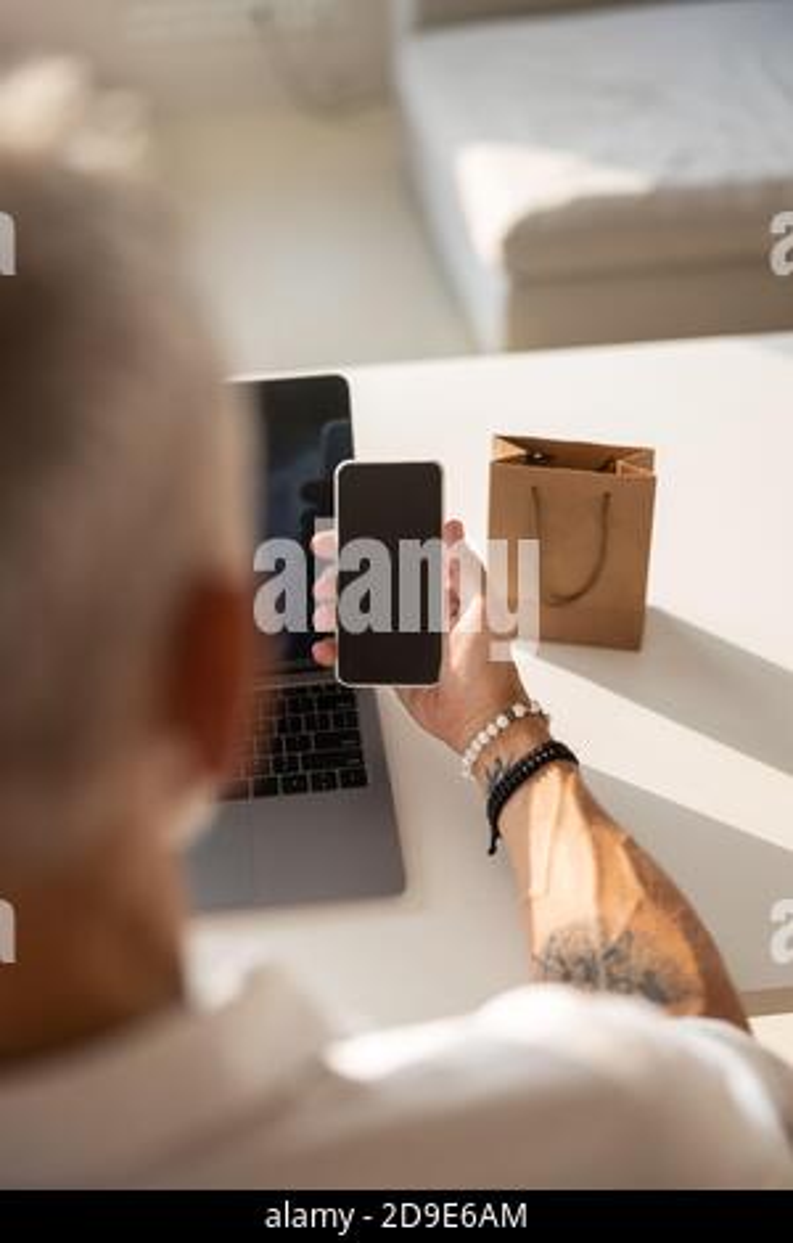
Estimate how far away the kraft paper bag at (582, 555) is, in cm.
121.0
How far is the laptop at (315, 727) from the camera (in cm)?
112.5
